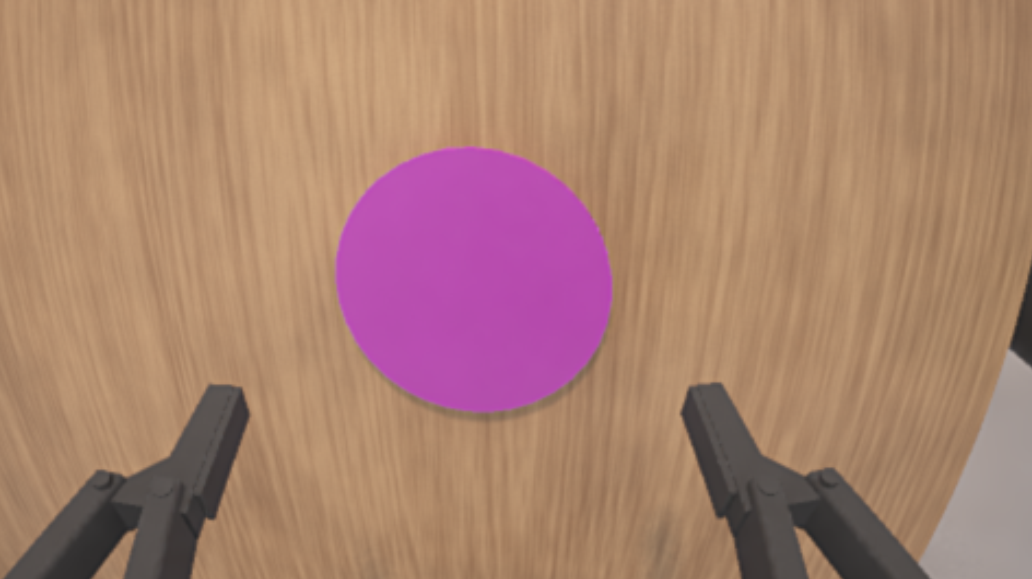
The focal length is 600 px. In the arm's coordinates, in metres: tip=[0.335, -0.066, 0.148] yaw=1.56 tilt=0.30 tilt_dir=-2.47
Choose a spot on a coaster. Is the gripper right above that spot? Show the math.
Coaster: pixel (473, 278)
Spot straight below the gripper: (499, 309)
Offset right in the picture ≈ -0.008 m
Offset up in the picture ≈ 0.010 m
Picture right, in the arm's axes = (cos(yaw), sin(yaw)) = (cos(1.56), sin(1.56)) = (0.011, 1.000)
Picture up, in the arm's axes = (-sin(yaw), cos(yaw)) = (-1.000, 0.011)
Move = offset right · picture right + offset up · picture up = -0.008 · (0.011, 1.000) + 0.010 · (-1.000, 0.011) = (-0.010, -0.008) m
New position = tip + move = (0.335, -0.066) + (-0.010, -0.008) = (0.325, -0.074) m
Distance to move = √((-0.010)² + (-0.008)²) = 0.013 m
Lined up (within 0.02 m)? 0.013 < 0.02, so yes
